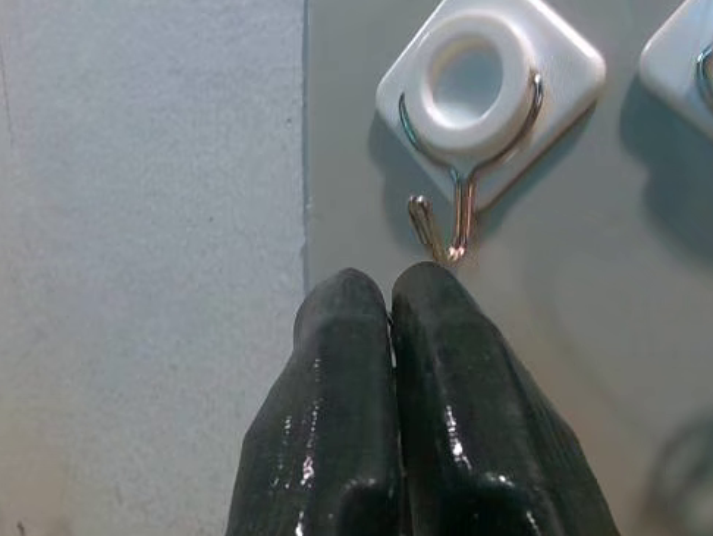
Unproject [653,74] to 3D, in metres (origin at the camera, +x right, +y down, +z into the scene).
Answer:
(0.051, -0.034, 0.104)

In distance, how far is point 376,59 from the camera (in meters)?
0.14

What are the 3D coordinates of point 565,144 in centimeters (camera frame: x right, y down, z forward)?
(3.9, -2.3, 11.3)

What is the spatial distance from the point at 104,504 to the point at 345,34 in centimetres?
19.5

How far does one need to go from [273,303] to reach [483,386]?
0.11 meters

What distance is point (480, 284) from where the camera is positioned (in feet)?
0.41

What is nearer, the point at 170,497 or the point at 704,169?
the point at 704,169

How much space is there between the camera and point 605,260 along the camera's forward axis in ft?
0.36

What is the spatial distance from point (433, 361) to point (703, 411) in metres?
0.06

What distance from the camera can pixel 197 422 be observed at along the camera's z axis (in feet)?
0.63

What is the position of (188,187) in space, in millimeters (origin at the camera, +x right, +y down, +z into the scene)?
(-55, -26, 194)

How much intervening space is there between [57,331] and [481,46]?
8.39 inches

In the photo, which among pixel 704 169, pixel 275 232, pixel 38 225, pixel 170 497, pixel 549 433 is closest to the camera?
pixel 549 433

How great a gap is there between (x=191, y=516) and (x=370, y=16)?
0.16 metres

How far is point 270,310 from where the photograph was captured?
0.17 m

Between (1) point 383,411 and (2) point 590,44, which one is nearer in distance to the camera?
(1) point 383,411

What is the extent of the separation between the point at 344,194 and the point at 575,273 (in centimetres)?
6.1

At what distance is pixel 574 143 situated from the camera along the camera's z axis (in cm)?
11.3

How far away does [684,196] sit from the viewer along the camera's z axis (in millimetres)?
102

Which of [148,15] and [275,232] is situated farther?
[148,15]

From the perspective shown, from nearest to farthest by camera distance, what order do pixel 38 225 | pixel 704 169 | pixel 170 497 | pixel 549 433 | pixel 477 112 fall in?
pixel 549 433
pixel 704 169
pixel 477 112
pixel 170 497
pixel 38 225

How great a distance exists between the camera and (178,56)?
19.8 centimetres

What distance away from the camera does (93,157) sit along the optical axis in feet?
0.76
